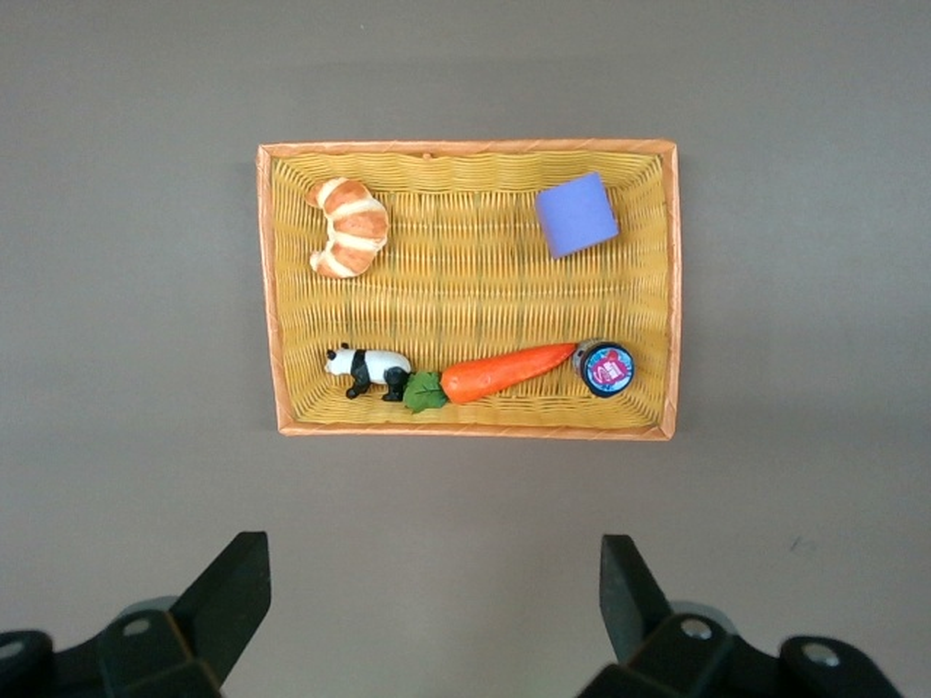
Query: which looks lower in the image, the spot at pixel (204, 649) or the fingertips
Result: The spot at pixel (204, 649).
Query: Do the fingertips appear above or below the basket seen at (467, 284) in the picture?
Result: Below.
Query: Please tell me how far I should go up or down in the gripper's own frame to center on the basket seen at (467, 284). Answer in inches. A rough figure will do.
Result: Up by 4 inches.
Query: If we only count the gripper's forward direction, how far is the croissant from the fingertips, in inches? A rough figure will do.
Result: 15 inches.
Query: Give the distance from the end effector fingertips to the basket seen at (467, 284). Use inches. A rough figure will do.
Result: 18 inches.
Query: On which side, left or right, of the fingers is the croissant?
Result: Left.
